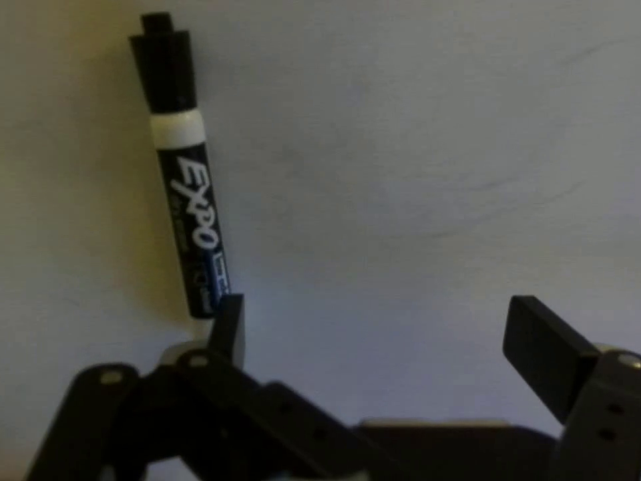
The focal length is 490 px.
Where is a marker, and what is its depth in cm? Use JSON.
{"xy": [162, 45], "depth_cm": 14.7}
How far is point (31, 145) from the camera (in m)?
0.17
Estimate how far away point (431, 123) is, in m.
0.17
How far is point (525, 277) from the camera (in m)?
0.20
